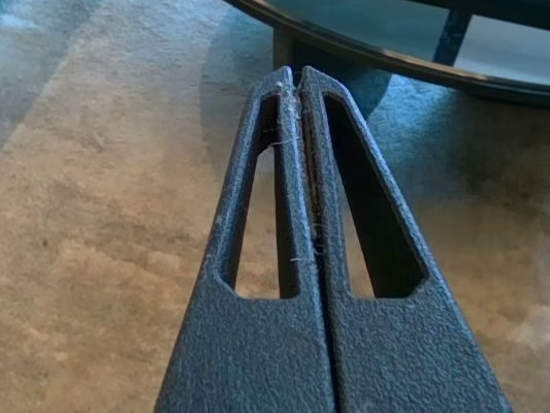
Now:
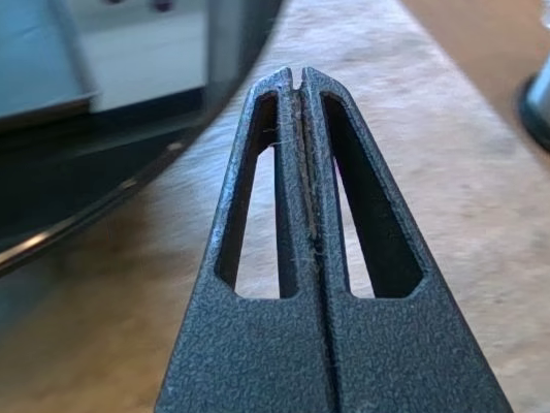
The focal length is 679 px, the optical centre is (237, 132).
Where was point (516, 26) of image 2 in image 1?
out of view
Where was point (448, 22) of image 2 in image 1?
hidden
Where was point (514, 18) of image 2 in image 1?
out of view
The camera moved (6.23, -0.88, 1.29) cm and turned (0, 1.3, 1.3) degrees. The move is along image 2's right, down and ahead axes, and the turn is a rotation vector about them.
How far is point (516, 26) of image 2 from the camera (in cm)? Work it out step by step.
Same point in image 1: out of view, so can't triangulate
Estimated depth ≈ 132.6 cm
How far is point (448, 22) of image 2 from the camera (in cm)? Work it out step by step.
Same point in image 1: hidden, so can't triangulate
Estimated depth ≈ 132.4 cm
